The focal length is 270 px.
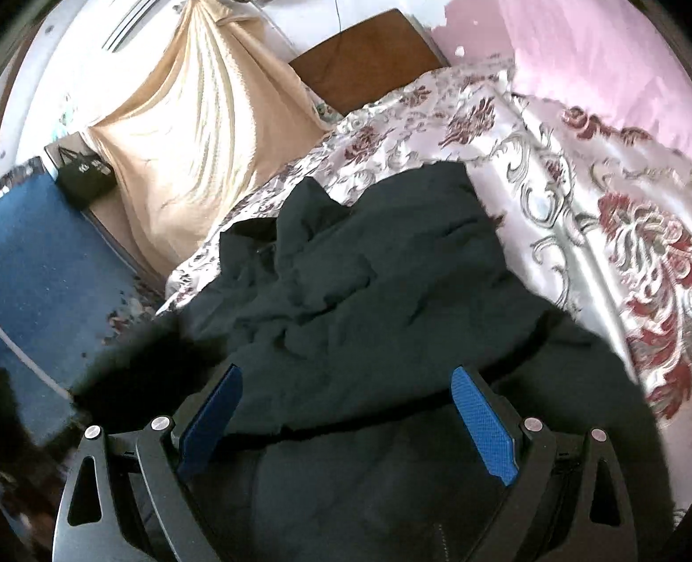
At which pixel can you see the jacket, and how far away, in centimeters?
[365,279], 20.9 centimeters

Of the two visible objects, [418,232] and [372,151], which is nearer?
[418,232]

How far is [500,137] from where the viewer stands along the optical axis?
27.7cm

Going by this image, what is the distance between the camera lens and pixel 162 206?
1.075 m

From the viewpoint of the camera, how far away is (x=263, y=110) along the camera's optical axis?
1089mm

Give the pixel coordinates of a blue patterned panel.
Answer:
[36,266]

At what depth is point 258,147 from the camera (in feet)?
3.436

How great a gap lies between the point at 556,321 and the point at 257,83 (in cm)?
152.9

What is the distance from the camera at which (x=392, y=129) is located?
589 millimetres

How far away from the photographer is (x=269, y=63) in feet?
3.565

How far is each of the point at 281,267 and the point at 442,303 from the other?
243mm

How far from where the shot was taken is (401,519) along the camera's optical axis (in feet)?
0.281

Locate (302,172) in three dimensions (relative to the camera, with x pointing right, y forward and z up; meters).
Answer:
(-0.157, 0.929, 0.395)

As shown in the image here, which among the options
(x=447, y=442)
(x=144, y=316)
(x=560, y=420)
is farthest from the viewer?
(x=144, y=316)

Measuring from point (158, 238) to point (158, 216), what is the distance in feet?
0.354

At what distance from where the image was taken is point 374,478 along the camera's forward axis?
4.39 inches

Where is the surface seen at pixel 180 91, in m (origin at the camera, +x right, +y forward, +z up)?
(-0.918, 1.037, 1.076)

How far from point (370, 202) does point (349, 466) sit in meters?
0.248

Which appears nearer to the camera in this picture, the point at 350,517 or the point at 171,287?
the point at 350,517
